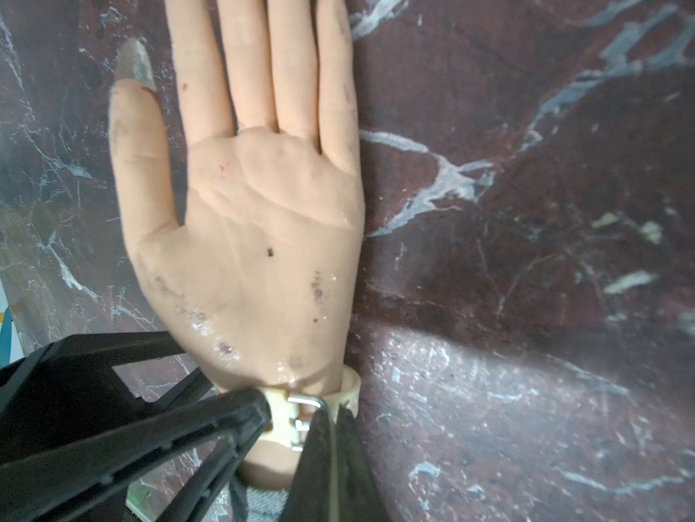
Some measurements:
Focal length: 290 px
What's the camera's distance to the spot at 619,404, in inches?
3.8 in
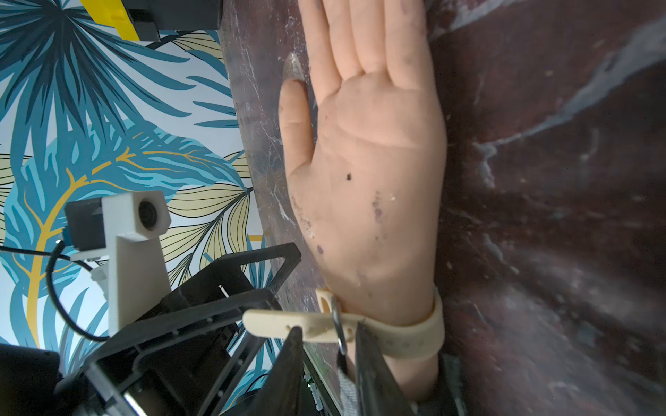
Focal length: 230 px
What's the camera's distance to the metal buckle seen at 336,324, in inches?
3.7 in
